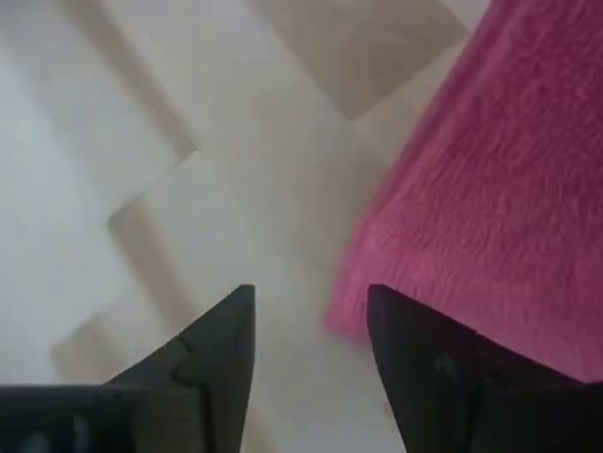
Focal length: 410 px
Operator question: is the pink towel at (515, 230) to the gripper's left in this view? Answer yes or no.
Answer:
no
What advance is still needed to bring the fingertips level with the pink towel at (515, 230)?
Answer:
Close to 1.2 cm.
